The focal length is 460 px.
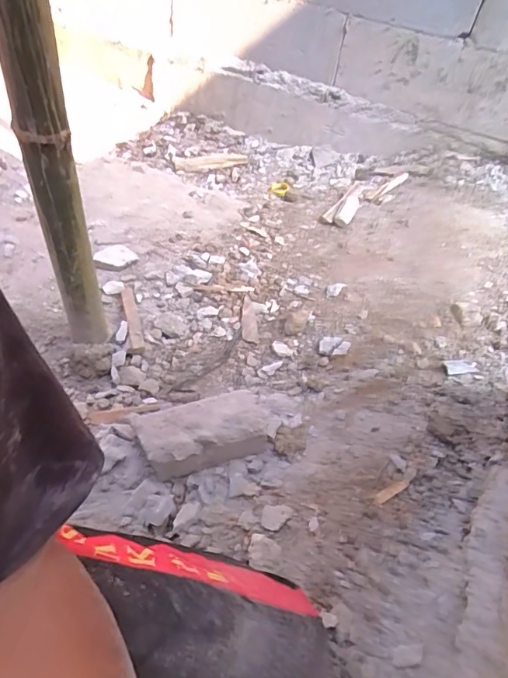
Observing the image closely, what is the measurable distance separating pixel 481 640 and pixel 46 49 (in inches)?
33.93

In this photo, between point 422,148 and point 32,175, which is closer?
point 32,175

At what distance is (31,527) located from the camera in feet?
0.93

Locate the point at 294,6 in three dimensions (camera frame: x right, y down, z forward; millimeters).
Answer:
(114, -945, 1311)

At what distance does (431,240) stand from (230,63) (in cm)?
96.0

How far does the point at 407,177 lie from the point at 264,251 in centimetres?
44.7

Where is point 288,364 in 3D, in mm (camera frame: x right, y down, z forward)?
(70, 51, 929)

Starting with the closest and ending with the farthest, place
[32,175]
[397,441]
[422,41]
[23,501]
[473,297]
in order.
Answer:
[23,501] < [32,175] < [397,441] < [473,297] < [422,41]

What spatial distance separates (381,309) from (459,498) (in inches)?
16.38

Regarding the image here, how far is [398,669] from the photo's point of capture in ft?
1.76

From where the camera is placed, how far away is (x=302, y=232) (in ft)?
4.10

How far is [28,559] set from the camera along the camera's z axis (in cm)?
28.7

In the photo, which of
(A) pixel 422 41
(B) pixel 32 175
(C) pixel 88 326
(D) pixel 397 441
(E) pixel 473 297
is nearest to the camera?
(B) pixel 32 175

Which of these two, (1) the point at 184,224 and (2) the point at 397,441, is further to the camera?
(1) the point at 184,224

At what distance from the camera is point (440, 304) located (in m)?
0.97

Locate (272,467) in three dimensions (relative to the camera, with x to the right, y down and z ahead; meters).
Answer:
(0.030, 0.213, 0.764)

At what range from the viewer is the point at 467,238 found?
1.07 m

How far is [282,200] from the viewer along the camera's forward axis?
4.408ft

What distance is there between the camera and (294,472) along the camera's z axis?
0.75 meters

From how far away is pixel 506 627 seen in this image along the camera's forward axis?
50.3 centimetres

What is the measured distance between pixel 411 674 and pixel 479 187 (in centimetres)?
105.3

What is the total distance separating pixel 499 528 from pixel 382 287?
0.55m

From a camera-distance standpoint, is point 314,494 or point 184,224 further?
point 184,224
